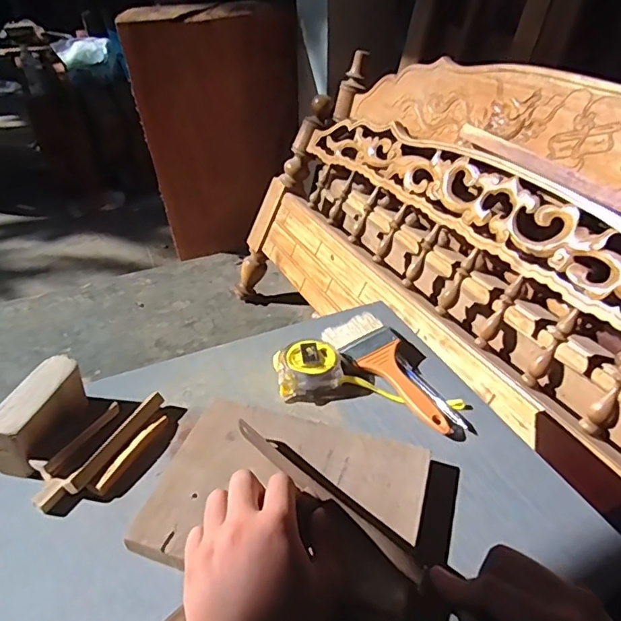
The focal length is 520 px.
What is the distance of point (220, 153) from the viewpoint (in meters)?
1.685

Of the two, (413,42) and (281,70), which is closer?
(413,42)

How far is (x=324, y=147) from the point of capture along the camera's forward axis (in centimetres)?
136.0

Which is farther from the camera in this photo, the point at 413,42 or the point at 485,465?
the point at 413,42

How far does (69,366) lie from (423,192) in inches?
30.55

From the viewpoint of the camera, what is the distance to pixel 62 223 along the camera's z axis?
8.064 ft

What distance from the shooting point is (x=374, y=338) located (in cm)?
59.6

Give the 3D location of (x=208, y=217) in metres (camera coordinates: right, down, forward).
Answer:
(-0.354, -0.321, 1.811)

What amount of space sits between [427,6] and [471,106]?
1.052 ft

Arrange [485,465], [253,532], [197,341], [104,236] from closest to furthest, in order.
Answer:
[253,532], [485,465], [197,341], [104,236]

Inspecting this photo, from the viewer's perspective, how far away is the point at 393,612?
357mm

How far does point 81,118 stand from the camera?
8.536 ft

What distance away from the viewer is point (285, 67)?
1.570 metres

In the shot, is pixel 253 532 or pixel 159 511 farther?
pixel 159 511

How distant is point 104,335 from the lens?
1.466 m

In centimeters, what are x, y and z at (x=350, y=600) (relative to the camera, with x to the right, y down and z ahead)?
(2.7, 19.3, 34.8)

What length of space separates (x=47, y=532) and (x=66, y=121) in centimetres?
261.5

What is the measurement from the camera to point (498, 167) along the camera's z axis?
936 mm

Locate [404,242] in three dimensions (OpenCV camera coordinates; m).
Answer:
(0.212, -0.153, 1.178)

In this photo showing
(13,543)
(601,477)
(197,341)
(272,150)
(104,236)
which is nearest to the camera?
(13,543)

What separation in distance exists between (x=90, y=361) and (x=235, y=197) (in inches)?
29.32

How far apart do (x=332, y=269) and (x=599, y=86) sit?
2.068 ft

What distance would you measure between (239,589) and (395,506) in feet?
0.502
